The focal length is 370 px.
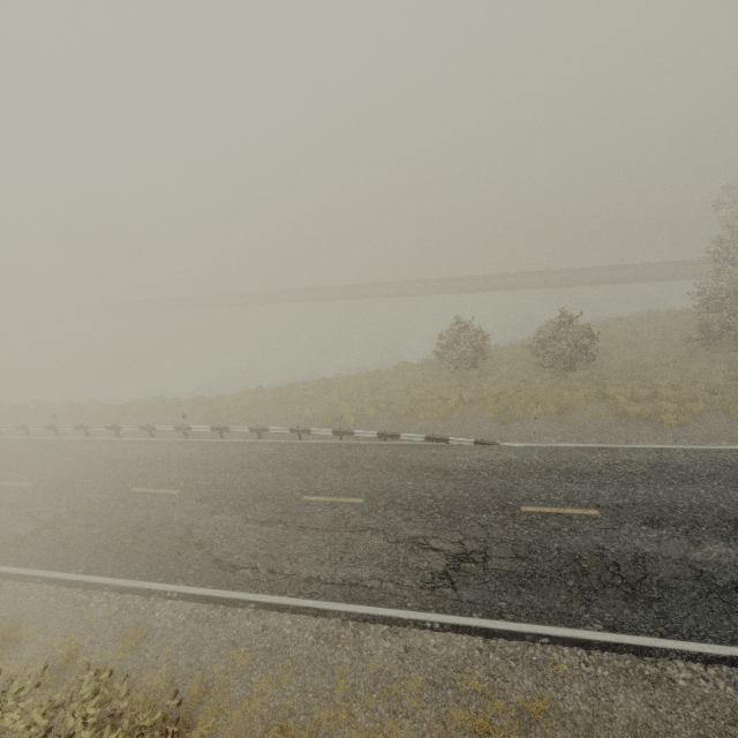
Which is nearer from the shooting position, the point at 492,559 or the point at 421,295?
the point at 492,559

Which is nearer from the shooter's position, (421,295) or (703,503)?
(703,503)

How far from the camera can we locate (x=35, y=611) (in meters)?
10.7

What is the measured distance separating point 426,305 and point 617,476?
28.2 m

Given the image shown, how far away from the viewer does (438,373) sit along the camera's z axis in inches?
868

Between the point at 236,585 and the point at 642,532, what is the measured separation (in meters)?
11.7

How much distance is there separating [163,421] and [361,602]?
16.0 meters

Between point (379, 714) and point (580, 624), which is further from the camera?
point (580, 624)

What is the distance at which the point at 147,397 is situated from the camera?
2494 cm

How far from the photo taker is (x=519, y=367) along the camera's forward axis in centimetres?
2123

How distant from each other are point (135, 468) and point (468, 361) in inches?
696

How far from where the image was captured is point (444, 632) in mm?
8930

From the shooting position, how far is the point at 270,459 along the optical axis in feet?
51.8

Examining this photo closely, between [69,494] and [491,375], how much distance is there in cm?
2051

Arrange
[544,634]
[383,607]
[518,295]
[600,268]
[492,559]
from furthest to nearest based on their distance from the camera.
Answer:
1. [600,268]
2. [518,295]
3. [492,559]
4. [383,607]
5. [544,634]

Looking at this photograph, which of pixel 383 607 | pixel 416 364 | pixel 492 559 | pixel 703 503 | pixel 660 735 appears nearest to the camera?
pixel 660 735

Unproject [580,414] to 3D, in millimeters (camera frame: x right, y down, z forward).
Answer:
(9542, 2054, 16641)

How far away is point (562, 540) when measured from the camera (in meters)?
10.6
